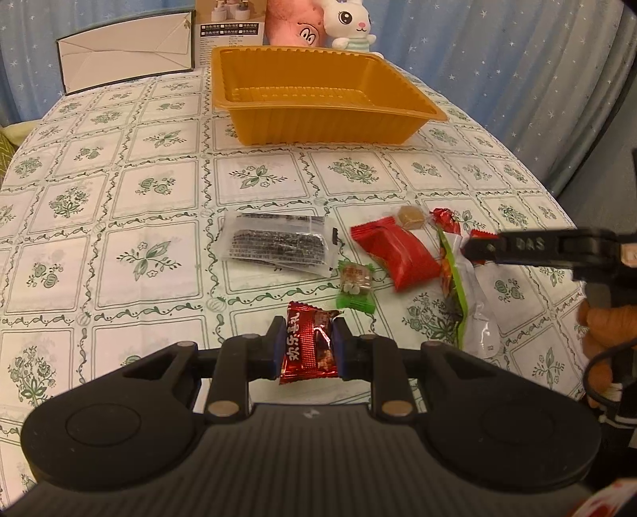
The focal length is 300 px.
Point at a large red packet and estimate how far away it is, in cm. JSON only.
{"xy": [388, 243], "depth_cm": 20.8}
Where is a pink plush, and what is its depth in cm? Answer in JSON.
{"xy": [293, 22], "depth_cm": 45.0}
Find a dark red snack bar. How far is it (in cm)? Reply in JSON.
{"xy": [308, 358], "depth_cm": 13.7}
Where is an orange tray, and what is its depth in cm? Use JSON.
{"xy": [279, 94], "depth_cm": 39.1}
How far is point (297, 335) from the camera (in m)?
0.143
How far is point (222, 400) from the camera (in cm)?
6.2
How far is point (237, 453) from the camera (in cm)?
4.6
